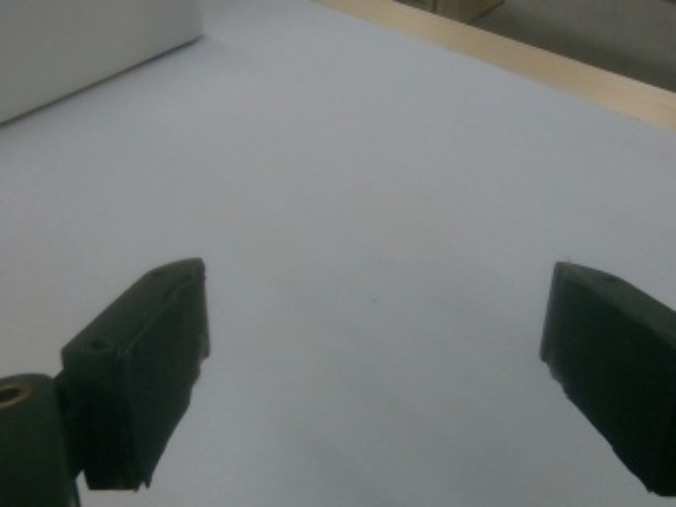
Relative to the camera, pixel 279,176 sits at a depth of 28.0 cm.
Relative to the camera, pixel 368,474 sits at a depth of 17.4 cm.
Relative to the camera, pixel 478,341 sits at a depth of 20.8 cm.
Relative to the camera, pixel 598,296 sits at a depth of 8.3 cm.
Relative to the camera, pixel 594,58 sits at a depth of 173.8 cm.
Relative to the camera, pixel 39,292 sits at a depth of 22.7 cm.
